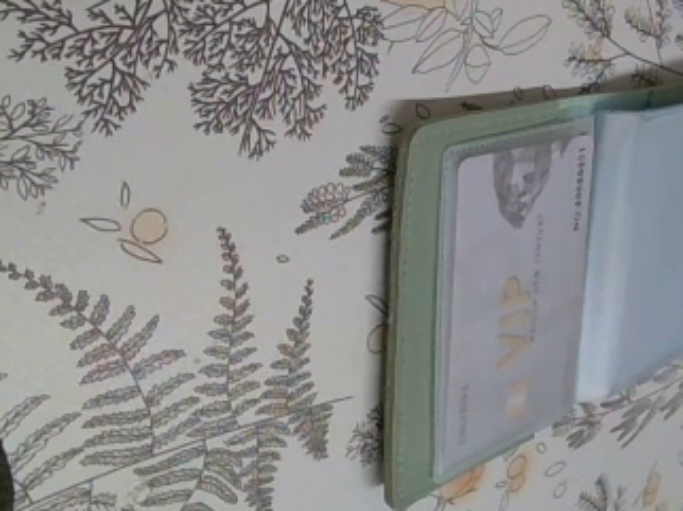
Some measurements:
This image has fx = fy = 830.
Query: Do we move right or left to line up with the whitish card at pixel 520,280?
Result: I'd say right.
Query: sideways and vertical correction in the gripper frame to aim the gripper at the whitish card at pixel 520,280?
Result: The gripper should go 3.4 cm to the right and 5.8 cm down.
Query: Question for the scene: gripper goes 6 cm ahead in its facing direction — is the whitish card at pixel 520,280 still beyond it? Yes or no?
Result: yes
